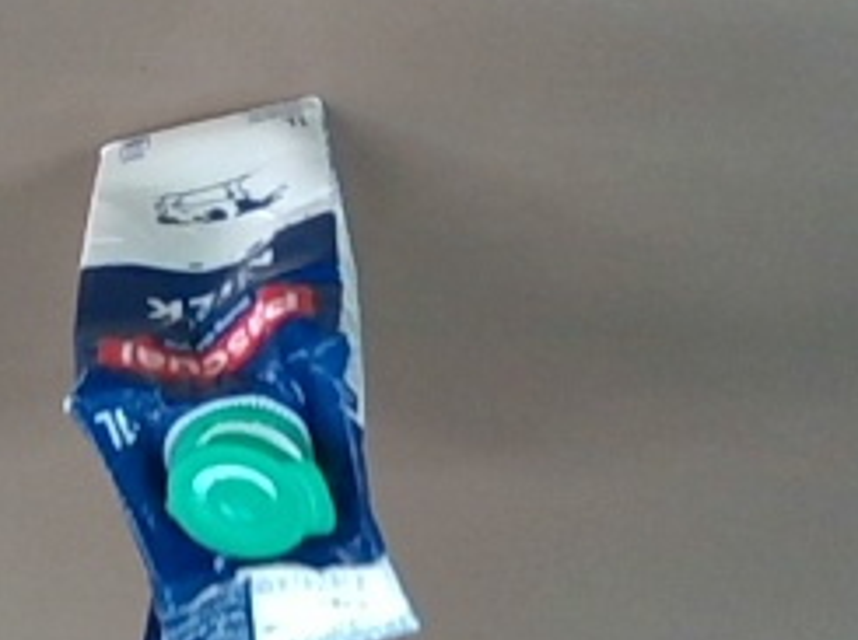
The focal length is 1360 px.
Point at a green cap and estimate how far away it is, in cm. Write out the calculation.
Location: (250, 494)
Endpoints: (213, 404), (271, 558)
Size in pixels = √((271 - 213)² + (558 - 404)²) = 165 px
Actual size ≈ 3.5 cm
Depth = focal length × actual size / size in pixels = 1360 × 3.5 / 165 = 28.8 cm
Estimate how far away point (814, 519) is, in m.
0.518
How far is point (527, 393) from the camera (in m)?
0.492
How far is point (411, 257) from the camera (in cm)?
46.8
